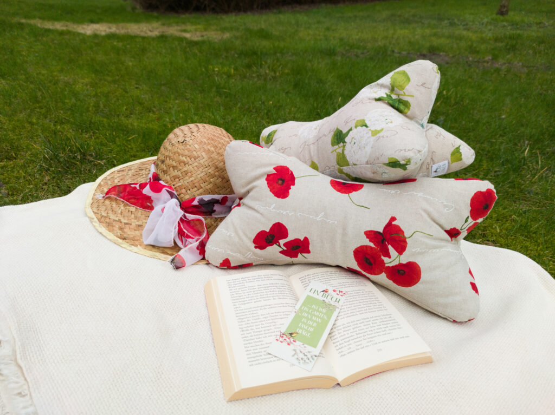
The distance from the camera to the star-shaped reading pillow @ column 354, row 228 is 604 mm.
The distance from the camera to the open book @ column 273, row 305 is 583 mm.
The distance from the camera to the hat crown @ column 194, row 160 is 731 mm.
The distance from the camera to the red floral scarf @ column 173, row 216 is 687 mm.
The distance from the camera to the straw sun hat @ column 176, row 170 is 736 mm.
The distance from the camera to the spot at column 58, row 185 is 959 mm.
